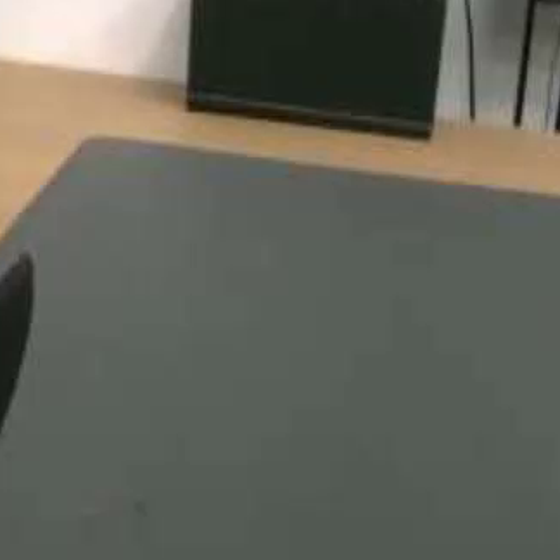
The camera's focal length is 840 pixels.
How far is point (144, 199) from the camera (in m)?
0.467
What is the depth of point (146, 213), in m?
0.450
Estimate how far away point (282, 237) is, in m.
0.442
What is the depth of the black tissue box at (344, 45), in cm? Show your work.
Real size ≈ 20.0 cm
Opposite edges: (192, 27), (440, 57)
Size in pixels = √((440 − 192)² + (57 − 27)²) = 250 px
Distance = focal length × real size / size in pixels = 840 × 20.0 / 250 = 67.2 cm
